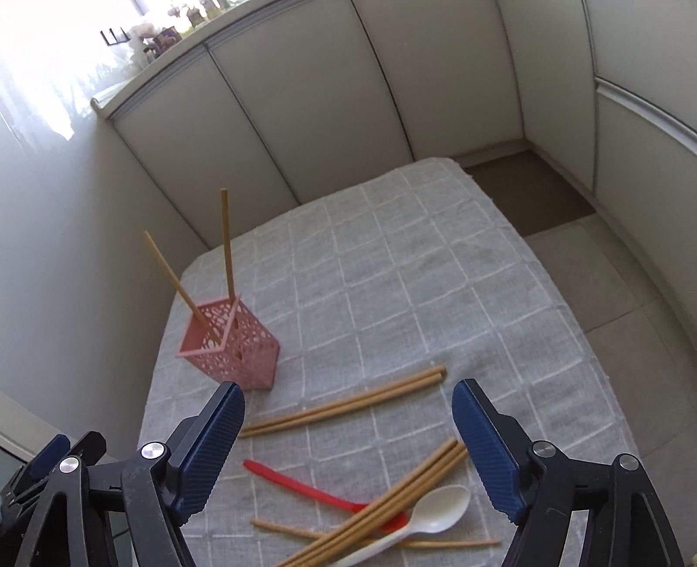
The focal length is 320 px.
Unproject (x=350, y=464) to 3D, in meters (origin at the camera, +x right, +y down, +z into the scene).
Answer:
(0.001, 0.157, 0.273)

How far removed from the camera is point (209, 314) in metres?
0.37

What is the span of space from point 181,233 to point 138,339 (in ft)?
1.38

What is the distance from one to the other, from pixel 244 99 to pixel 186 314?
60.7 centimetres

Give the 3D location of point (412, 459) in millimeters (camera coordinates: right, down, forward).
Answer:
(55, 144, 256)

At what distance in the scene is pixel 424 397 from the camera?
11.37 inches

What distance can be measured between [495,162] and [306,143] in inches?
24.73

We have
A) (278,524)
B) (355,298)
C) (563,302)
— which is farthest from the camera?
(355,298)

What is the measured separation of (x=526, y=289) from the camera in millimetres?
311

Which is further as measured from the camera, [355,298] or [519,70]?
[519,70]

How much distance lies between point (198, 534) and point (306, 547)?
0.482 ft

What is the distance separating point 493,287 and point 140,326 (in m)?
0.80

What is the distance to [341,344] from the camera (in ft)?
1.21

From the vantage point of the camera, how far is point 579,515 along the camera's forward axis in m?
0.16

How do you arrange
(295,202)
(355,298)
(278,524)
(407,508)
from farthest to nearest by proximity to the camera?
(295,202) → (355,298) → (278,524) → (407,508)

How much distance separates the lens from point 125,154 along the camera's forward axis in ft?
2.48

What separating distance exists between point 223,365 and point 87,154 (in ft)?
2.58

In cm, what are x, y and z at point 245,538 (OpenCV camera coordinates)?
(-10.7, 24.9, 25.0)

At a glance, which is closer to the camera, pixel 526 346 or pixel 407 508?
pixel 407 508

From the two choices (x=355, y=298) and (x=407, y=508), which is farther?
(x=355, y=298)

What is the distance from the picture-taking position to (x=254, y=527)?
0.26 m

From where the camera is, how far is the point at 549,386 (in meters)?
0.24

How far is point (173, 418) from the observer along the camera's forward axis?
0.38 meters
